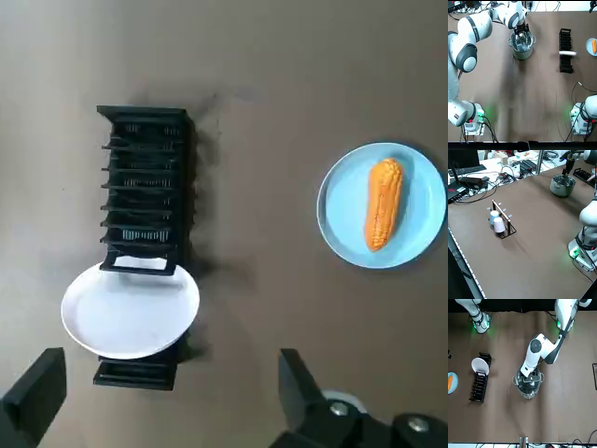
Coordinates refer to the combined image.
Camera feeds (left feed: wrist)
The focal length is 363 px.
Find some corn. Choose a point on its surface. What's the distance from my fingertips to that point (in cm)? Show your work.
Where the fingertips would meet: pixel (174, 352), depth ≈ 15.6 cm
Corn: pixel (383, 202), depth ≈ 50.2 cm
Ahead = object depth - fingertip depth = 50.2 - 15.6 = 34.6 cm
Right of the fingertips ≈ 27.2 cm
Down from the fingertips ≈ -8.6 cm
Distance = √(ahead² + right² + down²) = √(34.6² + 27.2² + (-8.6)²) = 44.8 cm
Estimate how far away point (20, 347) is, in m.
0.618
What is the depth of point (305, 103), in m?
0.532
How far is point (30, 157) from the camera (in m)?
0.572
